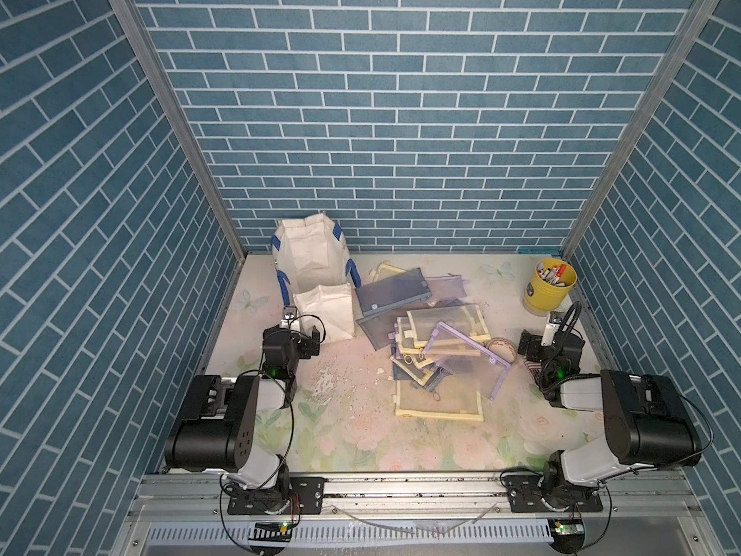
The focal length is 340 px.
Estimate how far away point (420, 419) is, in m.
0.864
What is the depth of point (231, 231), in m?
1.162
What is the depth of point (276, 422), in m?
0.856
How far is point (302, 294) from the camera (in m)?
0.809
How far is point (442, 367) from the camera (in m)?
0.909
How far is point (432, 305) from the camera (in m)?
1.071
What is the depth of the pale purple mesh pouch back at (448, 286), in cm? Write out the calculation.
Real size ~ 13.2 cm
Edges: (428, 288), (467, 284)
Size in the image = sqrt((467 - 428)**2 + (288 - 284)**2) = 39 px
Depth = focal length * real size / size in the image = 340 * 13.2 / 39 = 115.1 cm
